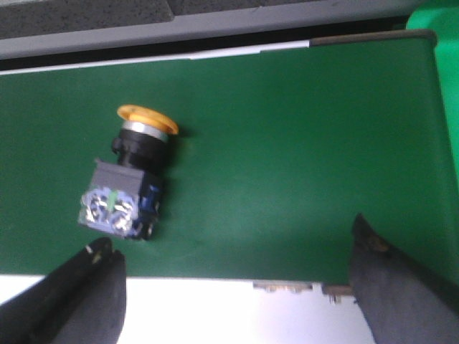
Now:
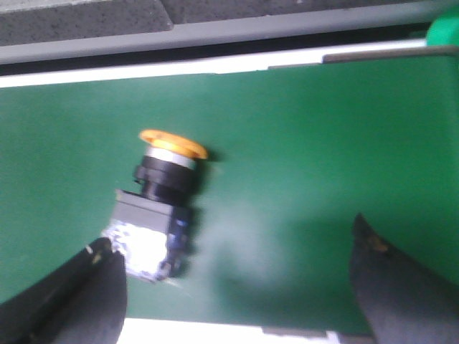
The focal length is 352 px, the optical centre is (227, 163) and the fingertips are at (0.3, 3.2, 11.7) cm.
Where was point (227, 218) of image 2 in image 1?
[198, 187]
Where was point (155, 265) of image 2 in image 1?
[129, 223]
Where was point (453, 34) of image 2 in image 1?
[430, 24]
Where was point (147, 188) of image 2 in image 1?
[123, 157]
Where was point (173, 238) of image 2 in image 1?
[146, 201]
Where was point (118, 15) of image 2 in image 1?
[123, 6]
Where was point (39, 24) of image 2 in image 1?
[50, 15]
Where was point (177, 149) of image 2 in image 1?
[150, 122]
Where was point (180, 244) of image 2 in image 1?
[153, 209]
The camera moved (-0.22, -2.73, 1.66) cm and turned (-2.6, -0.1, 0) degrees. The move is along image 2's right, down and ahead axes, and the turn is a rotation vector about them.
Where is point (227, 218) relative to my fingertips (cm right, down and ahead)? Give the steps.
In image 1: (198, 187)
Lens distortion: small
Corrected for the turn = (198, 187) rotated by (2.6, 0.1, 0) degrees = (199, 171)
Shift in y = 171 - 218 = -47 px
Pixels from centre = 171 - 163 = 8 px
Depth = (focal length * move down - pixels from centre * move ahead) / shift = (352 * (-2.73) - 8 * 1.66) / (-47) = (-960.96 - 13.28) / (-47) = -974.24 / (-47) = 20.7 cm
Right of the camera = (x - centre x) * depth / focal length = (227 - 227) * 20.7 / 352 = 0.0 cm
Down from the camera = (y - centre y) * depth / focal length = (218 - 163) * 20.7 / 352 = 3.2 cm
Offset = (right, down, depth) - fingertips = (0.0, 3.2, 20.7) - (0.3, 3.2, 11.7) = (-0.3, 0.0, 9.0) cm
Between the fingers? no
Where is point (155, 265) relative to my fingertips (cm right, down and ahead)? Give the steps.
In image 1: (129, 223)
Lens distortion: small
Corrected for the turn = (129, 223) rotated by (2.6, 0.1, 0) degrees = (130, 207)
Shift in y = 207 - 265 = -58 px
Pixels from centre = 207 - 163 = 44 px
Depth = (focal length * move down - pixels from centre * move ahead) / shift = (352 * (-2.73) - 44 * 1.66) / (-58) = (-960.96 - 73.04) / (-58) = -1034 / (-58) = 17.8 cm
Right of the camera = (x - centre x) * depth / focal length = (155 - 227) * 17.8 / 352 = -3.6 cm
Down from the camera = (y - centre y) * depth / focal length = (265 - 163) * 17.8 / 352 = 5.2 cm
Offset = (right, down, depth) - fingertips = (-3.6, 5.2, 17.8) - (0.3, 3.2, 11.7) = (-3.9, 2.0, 6.1) cm
Between the fingers? no
